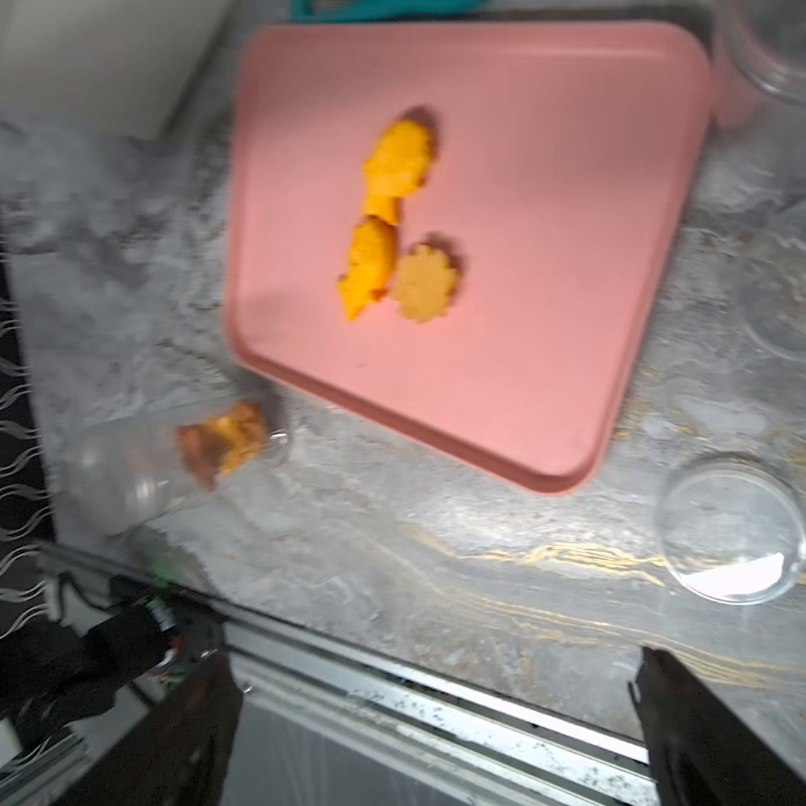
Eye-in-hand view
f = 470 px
The pink tray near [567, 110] — left of the gripper or not? True or false?
Answer:
false
The pink tray: still ahead of the fingertips after they advance 10cm in the direction they face? True or false?
Answer:
true
